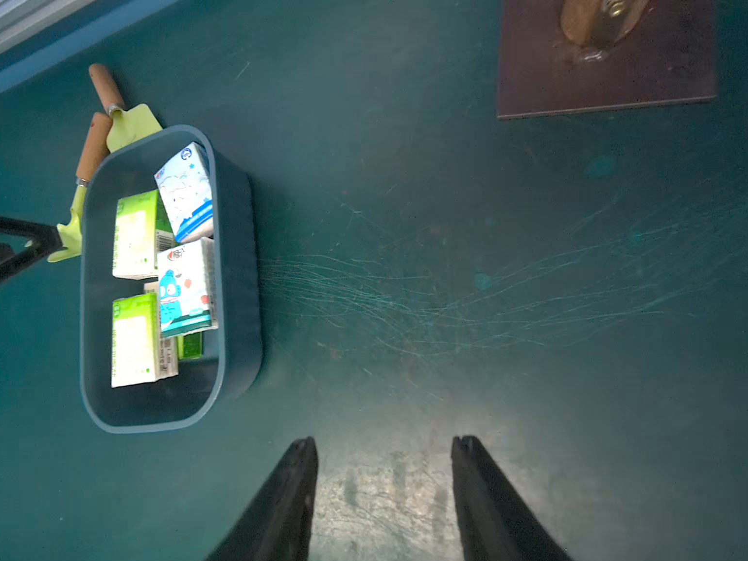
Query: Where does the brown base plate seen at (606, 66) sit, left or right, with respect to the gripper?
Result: right
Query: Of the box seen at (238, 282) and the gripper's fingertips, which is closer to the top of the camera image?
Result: the box seen at (238, 282)
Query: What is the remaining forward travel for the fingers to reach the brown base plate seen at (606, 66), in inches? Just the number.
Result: 9.0
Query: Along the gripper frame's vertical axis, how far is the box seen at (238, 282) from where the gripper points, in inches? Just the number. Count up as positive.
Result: -1.8
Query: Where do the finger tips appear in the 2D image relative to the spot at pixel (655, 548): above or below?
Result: above
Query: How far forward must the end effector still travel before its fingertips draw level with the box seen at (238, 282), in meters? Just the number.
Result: 0.192
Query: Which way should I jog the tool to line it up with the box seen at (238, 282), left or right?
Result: left
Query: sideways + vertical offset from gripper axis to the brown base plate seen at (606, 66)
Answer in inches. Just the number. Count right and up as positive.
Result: (6.8, 4.3)
